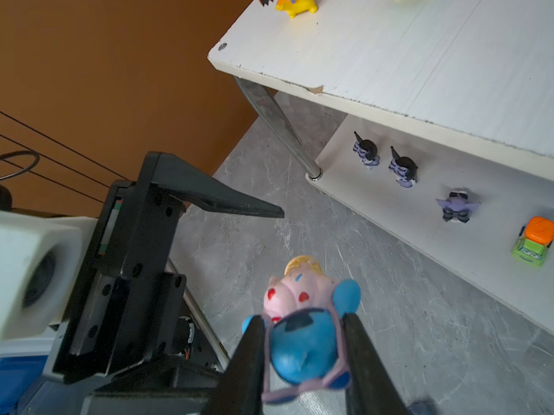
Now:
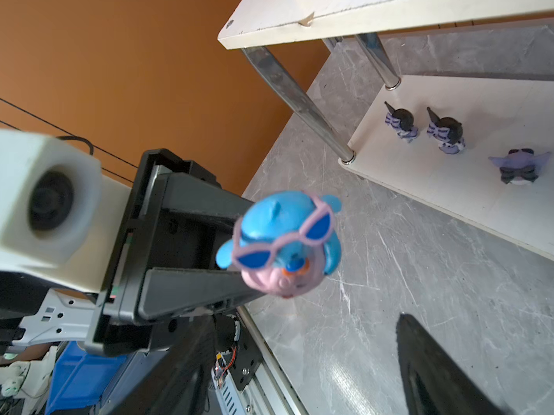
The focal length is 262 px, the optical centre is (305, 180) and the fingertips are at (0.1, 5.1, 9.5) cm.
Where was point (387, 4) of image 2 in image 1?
[392, 114]
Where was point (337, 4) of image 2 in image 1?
[346, 90]
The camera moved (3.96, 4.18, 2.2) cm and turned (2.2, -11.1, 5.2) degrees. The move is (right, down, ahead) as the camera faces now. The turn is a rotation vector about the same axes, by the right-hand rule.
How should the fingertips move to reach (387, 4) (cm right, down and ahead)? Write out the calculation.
In image 1: (392, 114)
Lens distortion: small
With the camera's turn undone = (392, 114) rotated by (-2.2, 11.1, -5.2) degrees = (445, 109)
Parallax in y = 109 - 4 = 105 px
Pixels from centre = 109 - 180 = -71 px
Depth = (focal length * move down - pixels from centre * move ahead) / parallax = (262 * 4.18 - (-71) * 2.2) / 105 = (1095.16 - (-156.2)) / 105 = 1251.36 / 105 = 11.9 cm
Right of the camera: about 3.8 cm
Down from the camera: about -7.4 cm
From the fingertips = (right, down, depth) - fingertips = (3.8, -7.4, 11.9) - (0.1, 5.1, 9.5) = (3.7, -12.5, 2.4) cm
Between the fingers? no
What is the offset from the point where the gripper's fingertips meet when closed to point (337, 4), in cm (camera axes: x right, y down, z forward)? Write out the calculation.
In image 1: (346, 90)
Lens distortion: small
With the camera's turn undone = (346, 90) rotated by (-2.2, 11.1, -5.2) degrees = (391, 91)
Parallax in y = 91 - 4 = 87 px
Pixels from centre = 91 - 180 = -89 px
Depth = (focal length * move down - pixels from centre * move ahead) / parallax = (262 * 4.18 - (-89) * 2.2) / 87 = (1095.16 - (-195.8)) / 87 = 1290.96 / 87 = 14.8 cm
Right of the camera: about 1.8 cm
Down from the camera: about -9.2 cm
From the fingertips = (right, down, depth) - fingertips = (1.8, -9.2, 14.8) - (0.1, 5.1, 9.5) = (1.7, -14.3, 5.3) cm
Between the fingers? no
